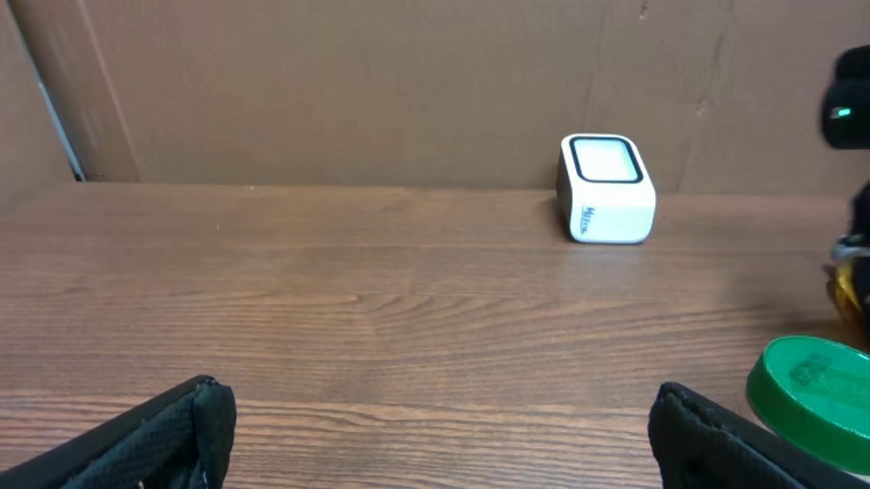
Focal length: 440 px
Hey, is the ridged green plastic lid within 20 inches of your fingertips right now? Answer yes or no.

yes

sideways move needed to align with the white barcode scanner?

About 7.1 inches right.

